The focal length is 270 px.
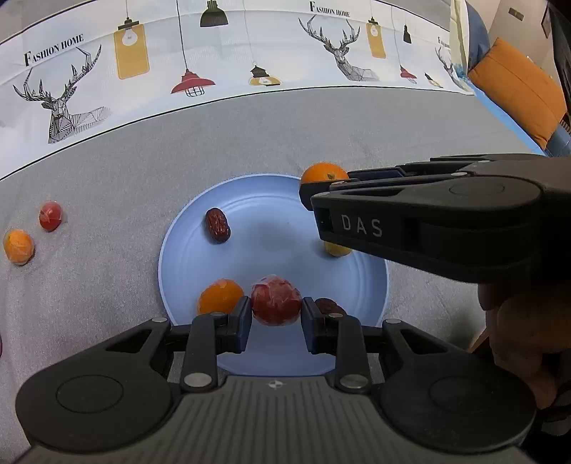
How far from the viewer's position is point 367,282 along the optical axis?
0.791ft

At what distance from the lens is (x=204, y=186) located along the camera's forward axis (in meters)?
0.29

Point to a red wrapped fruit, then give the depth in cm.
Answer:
[276, 299], 14.6 cm

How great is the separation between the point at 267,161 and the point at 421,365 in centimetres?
30.3

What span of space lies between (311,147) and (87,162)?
323 millimetres

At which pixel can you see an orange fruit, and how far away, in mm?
(220, 297), 192 mm

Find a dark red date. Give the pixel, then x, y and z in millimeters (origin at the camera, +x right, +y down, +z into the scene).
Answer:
[218,226], at (-56, -12, 242)

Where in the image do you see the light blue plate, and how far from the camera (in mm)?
(186,228), 239 mm

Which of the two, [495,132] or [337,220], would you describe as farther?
[495,132]

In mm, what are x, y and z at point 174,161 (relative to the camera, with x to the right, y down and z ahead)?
(-132, -99, 310)

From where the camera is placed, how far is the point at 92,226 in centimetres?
24.2

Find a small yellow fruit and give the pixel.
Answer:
[335,250]

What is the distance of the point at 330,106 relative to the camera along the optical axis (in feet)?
1.44

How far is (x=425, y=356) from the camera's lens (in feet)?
0.21

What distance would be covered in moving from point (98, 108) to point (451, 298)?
0.60m

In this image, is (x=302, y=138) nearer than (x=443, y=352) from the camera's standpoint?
No

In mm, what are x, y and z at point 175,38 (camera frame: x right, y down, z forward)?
(-198, -384, 371)

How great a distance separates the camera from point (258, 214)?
272mm

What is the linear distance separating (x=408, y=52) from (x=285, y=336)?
35.41 inches

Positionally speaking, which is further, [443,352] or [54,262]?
[54,262]

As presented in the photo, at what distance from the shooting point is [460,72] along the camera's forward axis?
835 mm

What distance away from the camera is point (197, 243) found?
24.4 cm
